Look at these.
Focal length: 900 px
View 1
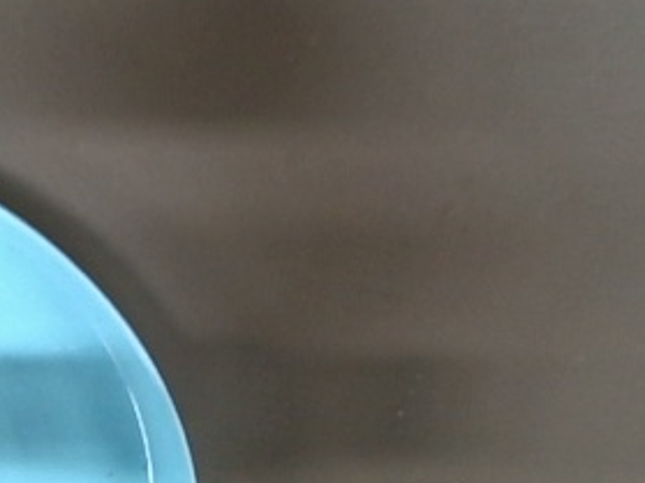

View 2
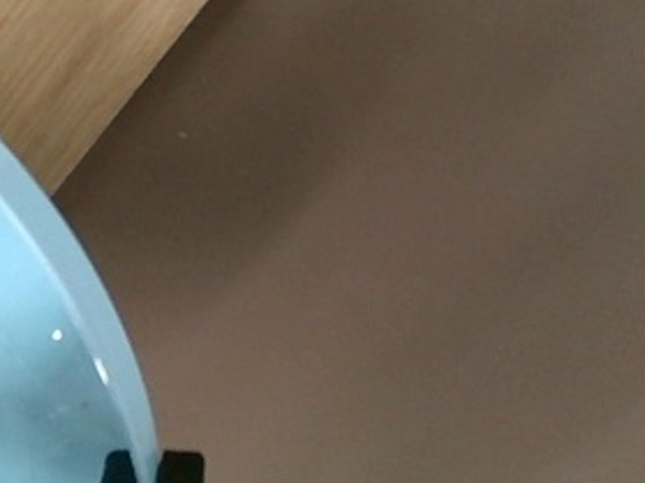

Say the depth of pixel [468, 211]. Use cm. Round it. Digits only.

47

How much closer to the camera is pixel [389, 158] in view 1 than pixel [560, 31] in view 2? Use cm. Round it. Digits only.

23

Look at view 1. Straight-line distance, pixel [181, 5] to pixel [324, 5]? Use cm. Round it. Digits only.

3

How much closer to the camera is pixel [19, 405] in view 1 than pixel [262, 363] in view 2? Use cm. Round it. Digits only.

30

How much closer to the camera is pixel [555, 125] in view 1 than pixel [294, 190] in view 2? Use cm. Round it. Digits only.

26

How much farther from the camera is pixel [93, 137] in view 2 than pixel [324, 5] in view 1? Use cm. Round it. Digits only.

8

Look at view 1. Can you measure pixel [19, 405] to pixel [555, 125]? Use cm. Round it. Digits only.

14

